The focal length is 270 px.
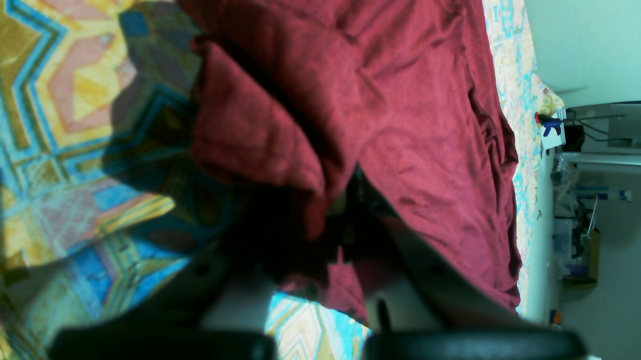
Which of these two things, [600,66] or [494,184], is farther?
[600,66]

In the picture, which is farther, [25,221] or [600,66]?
[600,66]

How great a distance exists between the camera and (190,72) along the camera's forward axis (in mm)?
105

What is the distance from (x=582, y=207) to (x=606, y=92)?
2.349 feet

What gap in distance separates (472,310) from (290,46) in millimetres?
84

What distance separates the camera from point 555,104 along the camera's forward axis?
0.735m

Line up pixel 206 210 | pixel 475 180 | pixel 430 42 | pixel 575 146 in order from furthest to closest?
1. pixel 575 146
2. pixel 475 180
3. pixel 430 42
4. pixel 206 210

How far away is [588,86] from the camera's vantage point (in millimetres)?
750

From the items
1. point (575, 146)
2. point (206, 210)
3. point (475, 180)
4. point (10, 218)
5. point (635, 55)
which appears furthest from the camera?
point (575, 146)

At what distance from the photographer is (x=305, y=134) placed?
88 millimetres

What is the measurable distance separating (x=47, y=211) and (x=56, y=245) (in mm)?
10

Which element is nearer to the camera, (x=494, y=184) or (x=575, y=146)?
(x=494, y=184)

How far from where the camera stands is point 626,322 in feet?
4.348

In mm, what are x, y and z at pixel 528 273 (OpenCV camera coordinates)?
(506, 225, 673)

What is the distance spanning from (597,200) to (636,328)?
65.6 centimetres

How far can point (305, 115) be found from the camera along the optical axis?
3.41 inches

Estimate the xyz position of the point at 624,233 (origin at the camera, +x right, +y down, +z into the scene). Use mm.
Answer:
(1607, 271, 1432)

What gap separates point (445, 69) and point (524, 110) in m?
0.504

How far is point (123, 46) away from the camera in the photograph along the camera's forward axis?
0.090 metres

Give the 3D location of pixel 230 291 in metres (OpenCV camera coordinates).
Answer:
(-0.022, 0.025, 0.061)

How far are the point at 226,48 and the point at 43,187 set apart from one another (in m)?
0.067

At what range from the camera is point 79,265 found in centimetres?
8.1

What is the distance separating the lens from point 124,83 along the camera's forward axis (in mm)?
90
